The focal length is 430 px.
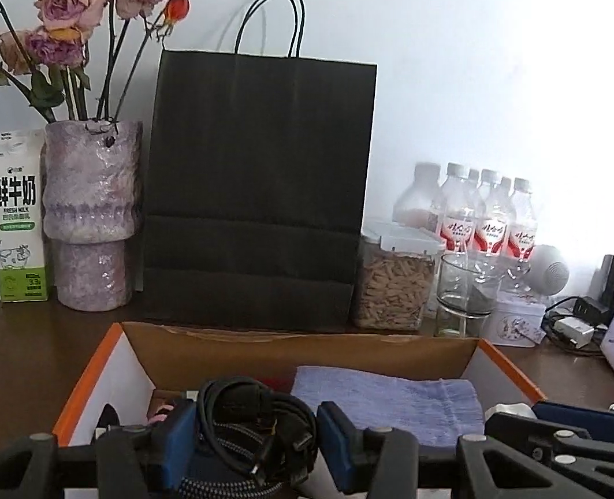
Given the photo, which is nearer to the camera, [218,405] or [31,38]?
[218,405]

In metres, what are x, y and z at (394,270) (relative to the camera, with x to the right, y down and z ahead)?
(0.110, 0.024, 0.533)

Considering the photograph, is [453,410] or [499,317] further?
[499,317]

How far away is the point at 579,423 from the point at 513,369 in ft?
0.562

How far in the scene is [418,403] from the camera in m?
0.296

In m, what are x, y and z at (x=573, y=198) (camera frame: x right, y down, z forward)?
(0.478, -0.104, 0.662)

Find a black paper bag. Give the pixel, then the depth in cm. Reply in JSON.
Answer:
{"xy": [258, 189], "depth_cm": 49.2}

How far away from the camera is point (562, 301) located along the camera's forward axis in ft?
2.081

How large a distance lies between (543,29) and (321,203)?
0.518 metres

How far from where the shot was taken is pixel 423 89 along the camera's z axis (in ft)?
1.941

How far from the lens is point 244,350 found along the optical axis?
0.343 m

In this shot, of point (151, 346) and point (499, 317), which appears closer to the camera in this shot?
point (151, 346)

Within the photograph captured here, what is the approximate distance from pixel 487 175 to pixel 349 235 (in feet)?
0.865

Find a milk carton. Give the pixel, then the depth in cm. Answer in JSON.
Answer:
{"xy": [18, 218], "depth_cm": 46.9}

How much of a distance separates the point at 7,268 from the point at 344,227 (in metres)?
0.444

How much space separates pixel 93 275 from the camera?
19.35 inches

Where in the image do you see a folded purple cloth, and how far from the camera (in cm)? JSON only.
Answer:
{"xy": [385, 403], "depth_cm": 28.7}

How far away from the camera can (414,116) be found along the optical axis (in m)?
0.601

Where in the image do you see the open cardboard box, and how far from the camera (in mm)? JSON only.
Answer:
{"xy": [298, 342], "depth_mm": 348}

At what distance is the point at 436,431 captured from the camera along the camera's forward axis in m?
0.259

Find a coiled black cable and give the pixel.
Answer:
(258, 426)

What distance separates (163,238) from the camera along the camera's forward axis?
49.0 cm

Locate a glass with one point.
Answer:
(463, 295)
